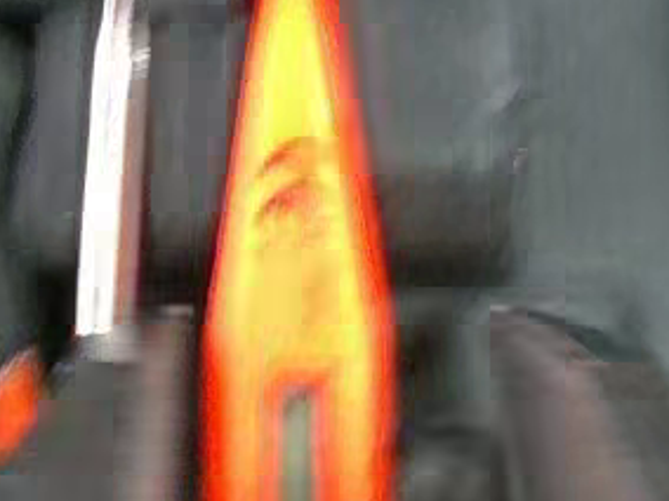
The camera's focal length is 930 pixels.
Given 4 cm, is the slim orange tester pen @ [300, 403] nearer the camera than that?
No
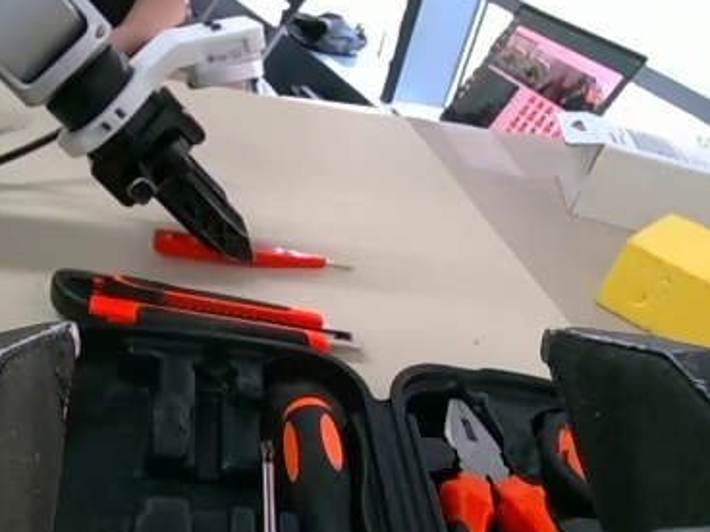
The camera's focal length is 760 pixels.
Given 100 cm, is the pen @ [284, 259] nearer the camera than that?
Yes
